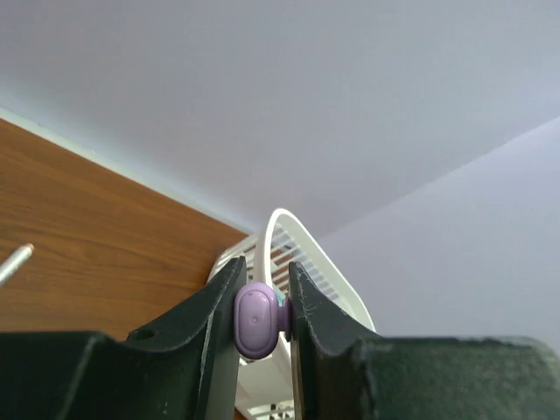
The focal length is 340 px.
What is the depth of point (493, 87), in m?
0.648
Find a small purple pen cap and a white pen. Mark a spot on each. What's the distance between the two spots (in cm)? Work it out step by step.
Small purple pen cap: at (259, 318), depth ≈ 11.1 cm
White pen: at (22, 254), depth ≈ 36.1 cm
Offset across the image ≈ 27.3 cm
Depth offset = 36.1 - 11.1 = 25.0 cm
Straight-line distance = sqrt(offset across the image^2 + depth offset^2) = sqrt(27.3^2 + 25.0^2) = 37.0 cm
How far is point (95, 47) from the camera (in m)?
0.410
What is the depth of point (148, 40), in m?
0.419
